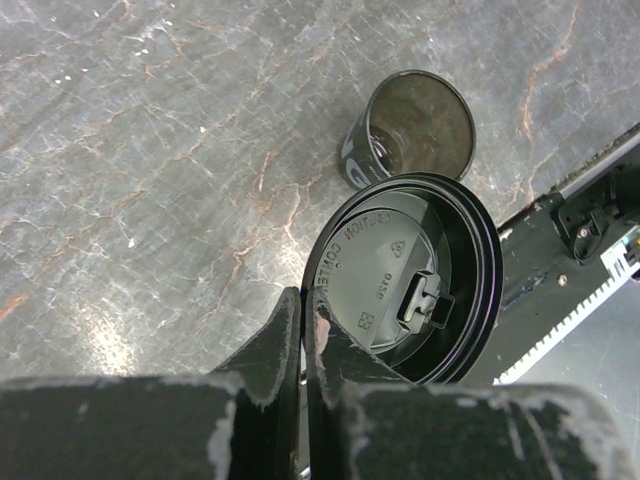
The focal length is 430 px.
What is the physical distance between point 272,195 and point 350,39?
0.165 meters

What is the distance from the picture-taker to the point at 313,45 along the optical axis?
1.258 ft

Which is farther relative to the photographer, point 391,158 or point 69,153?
point 391,158

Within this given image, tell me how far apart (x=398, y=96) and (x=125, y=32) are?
0.217 meters

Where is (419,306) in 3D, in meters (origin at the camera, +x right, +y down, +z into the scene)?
(0.041, 0.027, 0.179)

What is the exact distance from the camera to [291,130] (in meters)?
0.371

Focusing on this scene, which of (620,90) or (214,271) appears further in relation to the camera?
(620,90)

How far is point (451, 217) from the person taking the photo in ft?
0.581

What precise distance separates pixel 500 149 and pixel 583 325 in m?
0.207

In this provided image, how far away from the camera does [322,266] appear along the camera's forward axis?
0.159 metres

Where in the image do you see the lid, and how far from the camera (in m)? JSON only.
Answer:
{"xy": [384, 275], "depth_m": 0.173}

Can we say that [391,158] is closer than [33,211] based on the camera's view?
No

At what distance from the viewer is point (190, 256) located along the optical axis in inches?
13.27

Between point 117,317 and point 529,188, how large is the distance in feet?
1.338

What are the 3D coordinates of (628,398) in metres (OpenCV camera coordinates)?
(0.336, 0.173, 0.474)

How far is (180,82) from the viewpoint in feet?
1.126

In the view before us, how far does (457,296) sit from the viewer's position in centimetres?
18.4

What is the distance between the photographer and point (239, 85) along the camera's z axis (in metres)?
0.359
